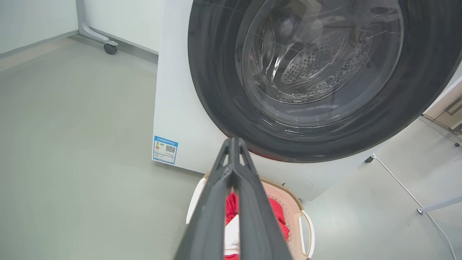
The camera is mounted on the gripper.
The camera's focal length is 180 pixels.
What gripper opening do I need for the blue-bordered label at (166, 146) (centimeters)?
7.3 cm

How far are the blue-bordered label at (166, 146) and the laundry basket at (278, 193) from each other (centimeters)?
36.5 cm

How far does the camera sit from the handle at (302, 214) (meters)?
0.479 m

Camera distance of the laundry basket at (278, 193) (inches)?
20.6 in

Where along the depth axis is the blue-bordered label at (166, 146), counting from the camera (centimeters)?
53.4 cm

